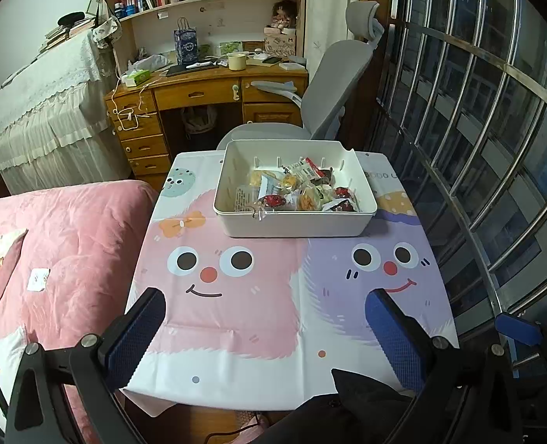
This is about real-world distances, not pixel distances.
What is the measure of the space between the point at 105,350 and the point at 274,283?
38.8 centimetres

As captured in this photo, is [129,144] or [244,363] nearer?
[244,363]

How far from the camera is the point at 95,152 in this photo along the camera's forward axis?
3.897 ft

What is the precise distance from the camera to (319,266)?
1.505 feet

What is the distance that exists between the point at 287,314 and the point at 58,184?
193.3cm

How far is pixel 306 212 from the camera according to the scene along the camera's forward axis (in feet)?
1.413

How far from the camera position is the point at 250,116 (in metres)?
1.256

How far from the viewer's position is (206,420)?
72.2 centimetres

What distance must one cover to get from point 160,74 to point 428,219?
1.565 m

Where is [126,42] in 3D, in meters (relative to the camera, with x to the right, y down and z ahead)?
(-0.985, -1.235, 1.050)

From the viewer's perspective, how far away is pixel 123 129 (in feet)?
3.928

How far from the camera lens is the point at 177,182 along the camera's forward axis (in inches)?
24.18

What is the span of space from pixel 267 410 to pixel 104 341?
0.347 meters

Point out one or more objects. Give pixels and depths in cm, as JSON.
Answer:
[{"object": "white bin", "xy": [295, 224], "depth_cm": 45.8}, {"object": "snacks", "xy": [298, 193], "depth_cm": 50.2}, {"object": "tabletop", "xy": [226, 333], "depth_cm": 37.5}]

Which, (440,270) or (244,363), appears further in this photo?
(440,270)

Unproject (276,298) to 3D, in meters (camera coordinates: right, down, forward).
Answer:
(0.007, 0.138, 0.418)

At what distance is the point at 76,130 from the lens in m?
1.037

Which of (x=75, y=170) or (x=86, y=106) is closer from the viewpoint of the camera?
(x=86, y=106)
